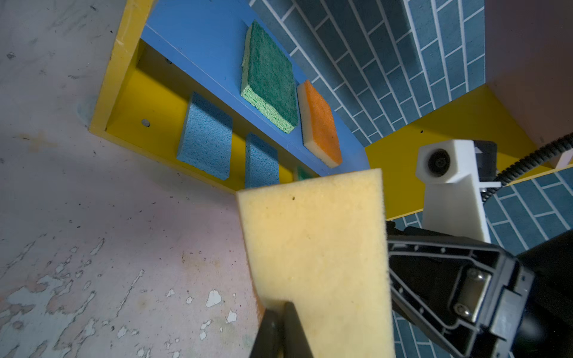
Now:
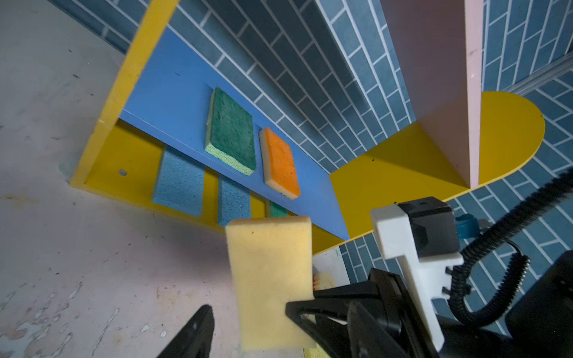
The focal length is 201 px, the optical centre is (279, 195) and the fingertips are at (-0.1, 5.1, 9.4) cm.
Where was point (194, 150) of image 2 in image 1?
[229, 93]
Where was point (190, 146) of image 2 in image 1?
[225, 88]
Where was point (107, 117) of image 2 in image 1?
[127, 36]
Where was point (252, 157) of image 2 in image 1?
[294, 110]
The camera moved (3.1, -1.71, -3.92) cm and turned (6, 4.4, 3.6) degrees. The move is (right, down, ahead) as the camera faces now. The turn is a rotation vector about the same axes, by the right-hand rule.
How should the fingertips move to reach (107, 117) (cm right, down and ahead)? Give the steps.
Same point in image 1: (127, 36)
Lens distortion: small
Corrected for the turn = (127, 36) rotated by (-6, -4.4, -3.6) degrees = (105, 69)
Disparity in y = 69 - 117 = -48 px
Pixels from centre = 69 - 195 = -126 px
Depth = (focal length * move down - pixels from centre * move ahead) / disparity = (201 * (-1.71) - (-126) * (-3.92)) / (-48) = (-343.71 - 493.92) / (-48) = -837.63 / (-48) = 17.5 cm
Right of the camera: about -14.9 cm
Down from the camera: about -6.4 cm
Offset = (right, down, depth) - fingertips = (-14.9, -6.4, 17.5) - (-0.1, 5.1, 9.4) = (-14.8, -11.5, 8.1) cm
Between the fingers? no
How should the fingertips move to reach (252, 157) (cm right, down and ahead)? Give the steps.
Same point in image 1: (294, 110)
Lens distortion: small, but non-square pixels can throw off triangulation
Depth: about 28.2 cm
Right of the camera: about -3.7 cm
Down from the camera: about -5.0 cm
Offset = (right, down, depth) - fingertips = (-3.7, -5.0, 28.2) - (-0.1, 5.1, 9.4) = (-3.6, -10.1, 18.8) cm
Between the fingers? no
